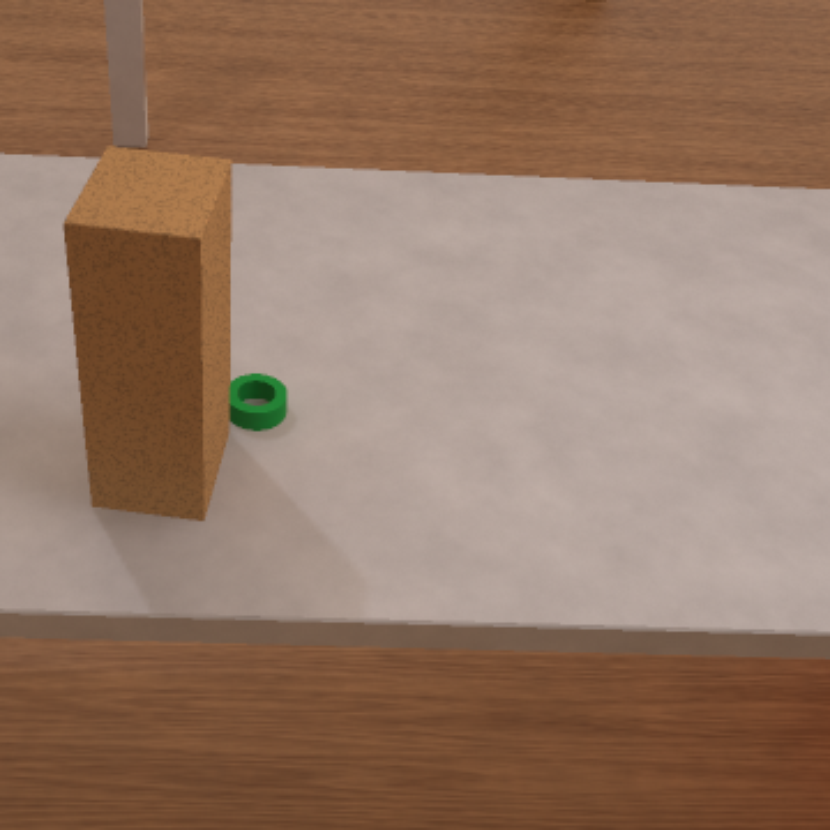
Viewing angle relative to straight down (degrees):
50
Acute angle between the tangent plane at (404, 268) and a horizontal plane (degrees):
0
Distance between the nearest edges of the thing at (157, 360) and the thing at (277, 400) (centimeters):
1.0
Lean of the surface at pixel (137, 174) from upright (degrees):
90
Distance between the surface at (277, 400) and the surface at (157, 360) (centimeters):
19.3
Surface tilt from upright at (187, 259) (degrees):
0
